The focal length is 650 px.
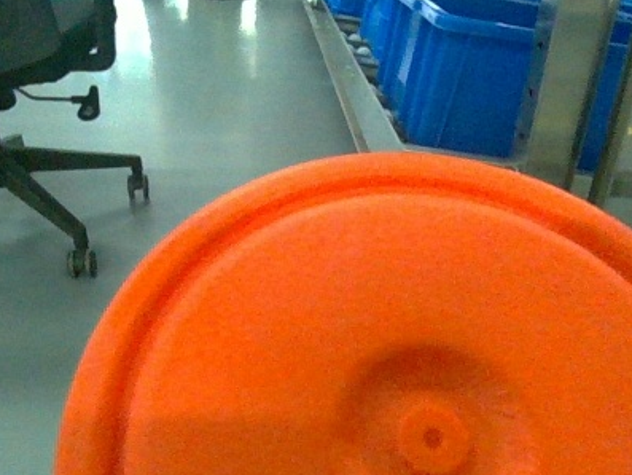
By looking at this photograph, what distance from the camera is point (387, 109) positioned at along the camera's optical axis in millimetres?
1008

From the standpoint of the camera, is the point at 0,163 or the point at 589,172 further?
the point at 0,163

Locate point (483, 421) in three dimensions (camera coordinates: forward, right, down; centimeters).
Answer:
(8.2, 2.1, 2.3)

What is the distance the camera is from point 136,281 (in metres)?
0.084

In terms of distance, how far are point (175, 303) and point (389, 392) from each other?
2.9 centimetres

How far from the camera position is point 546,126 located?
729 mm

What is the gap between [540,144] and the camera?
2.418 ft

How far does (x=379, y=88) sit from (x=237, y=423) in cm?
104.1

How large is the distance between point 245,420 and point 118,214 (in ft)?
4.755

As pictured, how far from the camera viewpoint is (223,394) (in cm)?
7.7

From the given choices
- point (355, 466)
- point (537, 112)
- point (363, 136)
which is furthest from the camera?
point (363, 136)

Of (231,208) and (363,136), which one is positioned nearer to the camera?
(231,208)

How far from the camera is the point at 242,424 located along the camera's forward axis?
0.076 meters

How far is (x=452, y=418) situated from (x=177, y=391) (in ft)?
0.113

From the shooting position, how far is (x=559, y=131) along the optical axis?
28.83 inches

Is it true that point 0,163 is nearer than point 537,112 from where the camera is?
No

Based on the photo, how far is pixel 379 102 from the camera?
40.29 inches

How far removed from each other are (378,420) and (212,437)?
0.81 inches

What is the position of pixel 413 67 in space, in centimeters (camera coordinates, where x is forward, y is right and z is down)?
(89.0, 12.9, -23.0)

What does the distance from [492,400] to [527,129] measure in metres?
0.710

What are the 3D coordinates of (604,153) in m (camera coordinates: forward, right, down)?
(0.709, 0.307, -0.089)

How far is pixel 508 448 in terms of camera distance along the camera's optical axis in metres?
0.080

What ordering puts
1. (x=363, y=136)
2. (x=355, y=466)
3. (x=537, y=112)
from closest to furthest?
(x=355, y=466), (x=537, y=112), (x=363, y=136)
